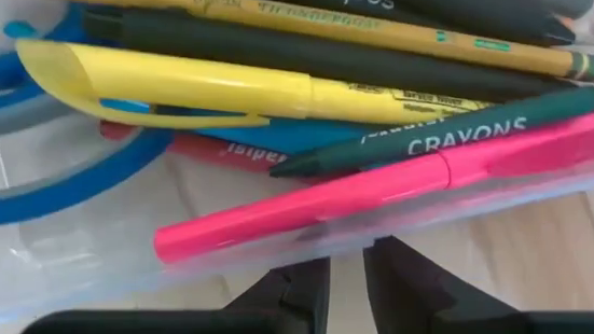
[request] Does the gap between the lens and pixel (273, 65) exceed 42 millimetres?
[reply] yep
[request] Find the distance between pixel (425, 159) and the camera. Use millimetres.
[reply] approximately 99 millimetres
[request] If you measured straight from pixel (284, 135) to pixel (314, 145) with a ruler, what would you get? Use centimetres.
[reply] approximately 1.0 centimetres
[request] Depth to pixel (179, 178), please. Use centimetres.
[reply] approximately 12.3 centimetres
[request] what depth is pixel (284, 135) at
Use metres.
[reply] approximately 0.106 metres
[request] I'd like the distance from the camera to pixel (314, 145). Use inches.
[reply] approximately 4.1 inches
